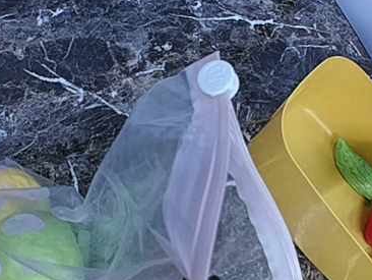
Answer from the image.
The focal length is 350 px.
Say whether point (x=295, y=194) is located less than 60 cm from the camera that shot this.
Yes.
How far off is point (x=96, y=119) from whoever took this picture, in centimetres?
39.5 cm.
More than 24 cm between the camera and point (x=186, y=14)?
Yes.
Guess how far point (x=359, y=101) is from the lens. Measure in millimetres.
454 mm.
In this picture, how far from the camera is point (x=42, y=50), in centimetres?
39.7 cm.
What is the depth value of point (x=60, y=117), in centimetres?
37.9 cm.
